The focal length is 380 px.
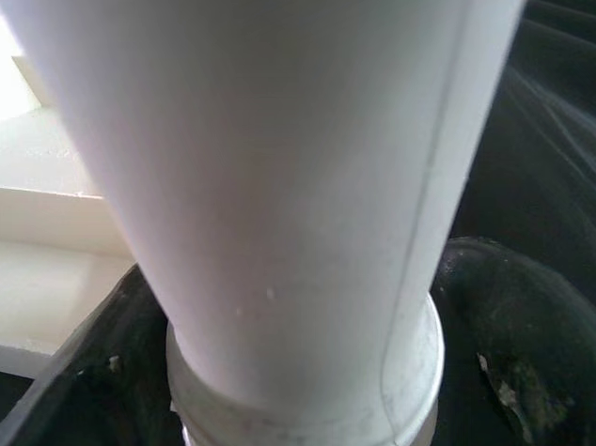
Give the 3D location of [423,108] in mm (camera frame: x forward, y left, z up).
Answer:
(43, -14, 13)

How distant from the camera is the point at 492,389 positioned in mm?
66

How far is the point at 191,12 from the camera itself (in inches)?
1.37

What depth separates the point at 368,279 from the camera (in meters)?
0.05

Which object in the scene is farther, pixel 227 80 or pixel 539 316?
pixel 539 316

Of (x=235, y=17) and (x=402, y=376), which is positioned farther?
(x=402, y=376)

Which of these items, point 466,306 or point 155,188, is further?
point 466,306

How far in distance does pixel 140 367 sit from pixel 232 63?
48 mm

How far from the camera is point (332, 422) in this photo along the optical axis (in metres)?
0.06

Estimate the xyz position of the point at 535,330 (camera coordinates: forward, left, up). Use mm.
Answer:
(62, -39, -17)

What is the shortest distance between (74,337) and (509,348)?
7.2 cm

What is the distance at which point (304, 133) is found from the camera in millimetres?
42

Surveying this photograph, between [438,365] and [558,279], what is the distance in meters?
0.03

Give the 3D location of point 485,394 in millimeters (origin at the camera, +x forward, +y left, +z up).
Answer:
(67, -33, -30)

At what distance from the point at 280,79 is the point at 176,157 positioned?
0.01 meters

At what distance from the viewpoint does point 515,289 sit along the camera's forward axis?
6.5 cm

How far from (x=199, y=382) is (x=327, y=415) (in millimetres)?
21

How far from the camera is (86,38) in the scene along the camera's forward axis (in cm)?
3.8

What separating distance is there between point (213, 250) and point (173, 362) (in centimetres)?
2.8

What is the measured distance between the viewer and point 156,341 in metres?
0.06

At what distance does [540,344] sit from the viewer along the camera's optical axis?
0.200ft
